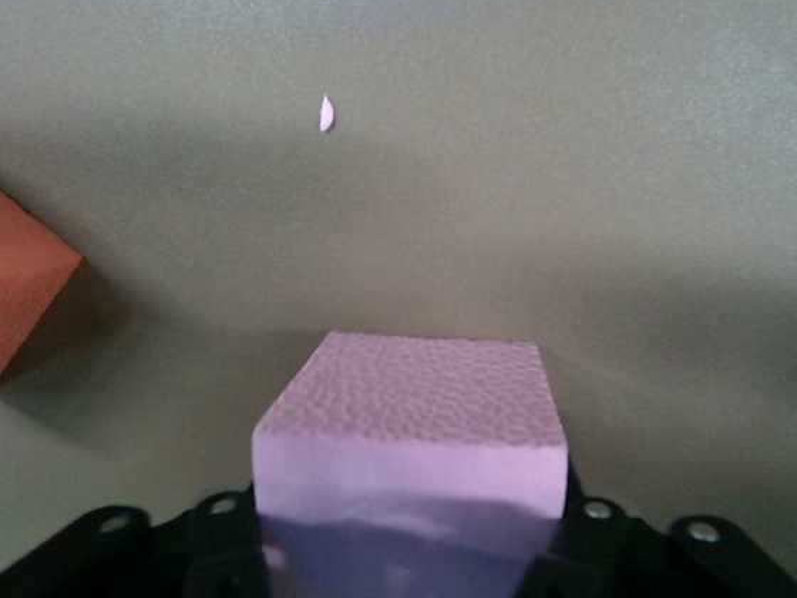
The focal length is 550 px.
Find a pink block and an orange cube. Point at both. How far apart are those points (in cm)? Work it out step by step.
Pink block: at (429, 440), depth ≈ 10.4 cm
Orange cube: at (39, 262), depth ≈ 14.3 cm
Gap across the image ≈ 11.0 cm
Depth gap = 14.3 − 10.4 = 3.9 cm
Total distance = √(gap across the image² + depth gap²) = √(11.0² + 3.9²) = 11.7 cm
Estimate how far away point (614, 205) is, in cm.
14.6
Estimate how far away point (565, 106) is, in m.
0.142
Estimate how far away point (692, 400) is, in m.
0.158
